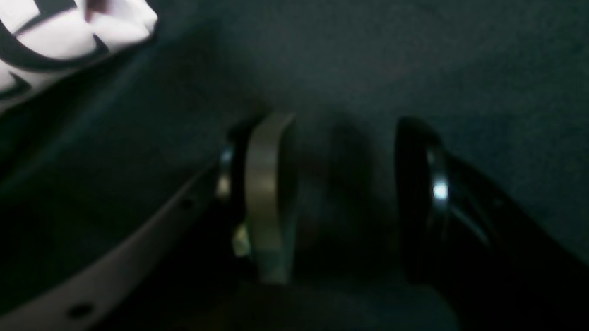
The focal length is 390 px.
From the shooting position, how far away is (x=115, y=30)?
0.183 m

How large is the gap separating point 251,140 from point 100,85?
5.77 inches

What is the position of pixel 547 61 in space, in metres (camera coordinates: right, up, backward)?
(0.092, 0.038, -0.131)

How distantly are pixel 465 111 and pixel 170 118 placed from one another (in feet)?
0.452

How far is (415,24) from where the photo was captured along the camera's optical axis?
144 mm

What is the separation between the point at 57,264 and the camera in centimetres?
27.0

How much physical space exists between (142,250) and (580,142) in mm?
151

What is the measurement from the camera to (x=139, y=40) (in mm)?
187

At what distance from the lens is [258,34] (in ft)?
0.553

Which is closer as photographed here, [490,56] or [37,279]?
[490,56]

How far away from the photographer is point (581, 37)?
125 millimetres

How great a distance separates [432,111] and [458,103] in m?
0.011

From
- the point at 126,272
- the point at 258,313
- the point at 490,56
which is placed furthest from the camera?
the point at 258,313

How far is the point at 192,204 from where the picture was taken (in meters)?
0.085

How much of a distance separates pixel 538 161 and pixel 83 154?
22.7 centimetres

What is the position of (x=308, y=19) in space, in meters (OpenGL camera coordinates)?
(0.006, 0.059, -0.159)

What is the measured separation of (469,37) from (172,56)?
129 millimetres

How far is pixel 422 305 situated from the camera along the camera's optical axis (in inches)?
7.12

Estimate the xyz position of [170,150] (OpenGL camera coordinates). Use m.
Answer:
(-0.062, 0.007, -0.206)

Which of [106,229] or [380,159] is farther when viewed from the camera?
[106,229]

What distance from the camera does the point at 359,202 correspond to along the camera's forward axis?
0.177 metres

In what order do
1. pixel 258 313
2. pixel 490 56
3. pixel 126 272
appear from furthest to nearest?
1. pixel 258 313
2. pixel 490 56
3. pixel 126 272

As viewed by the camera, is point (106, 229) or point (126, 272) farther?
point (106, 229)
